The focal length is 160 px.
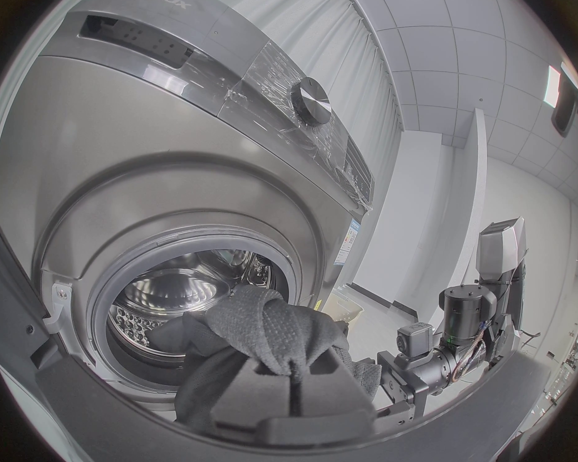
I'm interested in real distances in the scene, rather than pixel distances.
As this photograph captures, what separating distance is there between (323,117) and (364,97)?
1625mm

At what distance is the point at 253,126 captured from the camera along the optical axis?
0.430 feet

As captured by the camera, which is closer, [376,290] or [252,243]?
[252,243]

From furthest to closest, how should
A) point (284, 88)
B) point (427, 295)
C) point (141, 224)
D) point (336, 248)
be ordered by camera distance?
point (427, 295) → point (336, 248) → point (284, 88) → point (141, 224)

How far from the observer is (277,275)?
0.936ft

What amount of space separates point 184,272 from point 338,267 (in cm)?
42.2

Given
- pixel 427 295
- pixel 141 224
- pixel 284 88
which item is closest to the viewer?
pixel 141 224

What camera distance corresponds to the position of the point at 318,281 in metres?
0.329

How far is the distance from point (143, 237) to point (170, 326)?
0.329 metres

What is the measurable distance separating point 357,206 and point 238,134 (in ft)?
0.920

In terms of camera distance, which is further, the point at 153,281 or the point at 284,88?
the point at 153,281

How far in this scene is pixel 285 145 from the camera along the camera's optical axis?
0.527 feet

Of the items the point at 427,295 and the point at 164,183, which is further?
the point at 427,295

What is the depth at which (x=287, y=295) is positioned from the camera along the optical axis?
0.917 feet

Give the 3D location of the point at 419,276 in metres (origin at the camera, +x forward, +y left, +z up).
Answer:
(1.970, -1.977, -0.695)

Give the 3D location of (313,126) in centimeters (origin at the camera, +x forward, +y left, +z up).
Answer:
(16.6, -2.8, 12.2)

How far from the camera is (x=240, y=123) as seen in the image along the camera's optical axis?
4.82 inches

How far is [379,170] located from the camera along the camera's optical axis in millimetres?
1797

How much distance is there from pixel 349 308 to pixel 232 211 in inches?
36.63

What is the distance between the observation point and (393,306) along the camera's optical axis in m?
2.148

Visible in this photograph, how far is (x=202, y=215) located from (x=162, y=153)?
0.067 m

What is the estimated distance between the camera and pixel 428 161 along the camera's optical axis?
1.920m

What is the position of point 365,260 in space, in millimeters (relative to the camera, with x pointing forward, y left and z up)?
(2321, -1171, -456)
